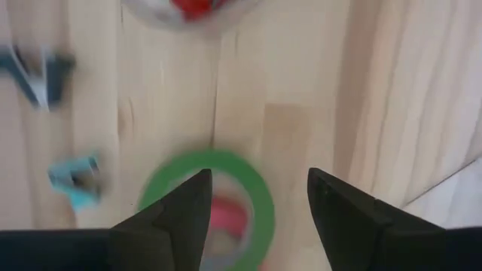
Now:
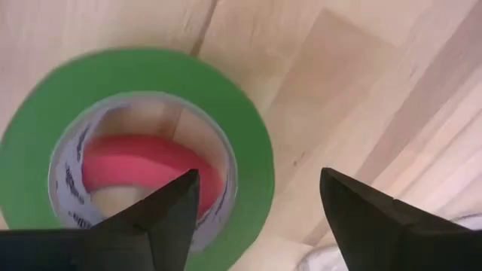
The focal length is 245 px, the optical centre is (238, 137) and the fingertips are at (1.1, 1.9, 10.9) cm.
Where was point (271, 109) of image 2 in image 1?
[261, 165]
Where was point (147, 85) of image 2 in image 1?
[195, 166]
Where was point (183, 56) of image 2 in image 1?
[207, 148]
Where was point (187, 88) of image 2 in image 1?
[213, 163]
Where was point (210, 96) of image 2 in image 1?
[225, 164]
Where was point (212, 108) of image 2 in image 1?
[228, 169]
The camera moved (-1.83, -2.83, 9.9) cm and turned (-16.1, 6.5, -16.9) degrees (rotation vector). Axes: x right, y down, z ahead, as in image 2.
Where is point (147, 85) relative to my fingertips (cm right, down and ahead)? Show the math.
In image 1: (195, 166)
Lens distortion: small
Without the rotation = (195, 166) rotated by (16.1, -6.5, 16.9) degrees = (169, 79)
Parallax in x = 169 - 147 = 22 px
Pixels from centre = 169 - 238 = -69 px
Depth = (focal length × move right - pixels from centre × move ahead) / parallax = (245 × (-1.83) - (-69) × 9.9) / 22 = (-448.35 - (-683.1)) / 22 = 234.75 / 22 = 10.7 cm
Right of the camera = (x - centre x) × depth / focal length = (147 - 238) × 10.7 / 245 = -4.0 cm
Down from the camera = (y - centre y) × depth / focal length = (85 - 137) × 10.7 / 245 = -2.3 cm
From the fingertips = (right, down, depth) - fingertips = (-4.0, -2.3, 10.7) - (1.1, 1.9, 10.9) = (-5.1, -4.2, -0.2) cm
Between the fingers? no
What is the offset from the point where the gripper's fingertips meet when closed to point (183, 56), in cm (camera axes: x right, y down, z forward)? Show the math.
In image 1: (207, 148)
Lens distortion: small
Without the rotation = (207, 148) rotated by (16.1, -6.5, 16.9) degrees = (185, 64)
Parallax in y = 64 - 56 = 8 px, too small to triangulate
Depth ≈ 9.8 cm
Right of the camera = (x - centre x) × depth / focal length = (183 - 238) × 9.8 / 245 = -2.2 cm
Down from the camera = (y - centre y) × depth / focal length = (56 - 137) × 9.8 / 245 = -3.2 cm
From the fingertips = (right, down, depth) - fingertips = (-2.2, -3.2, 9.8) - (1.1, 1.9, 10.9) = (-3.3, -5.1, -1.1) cm
Between the fingers? no
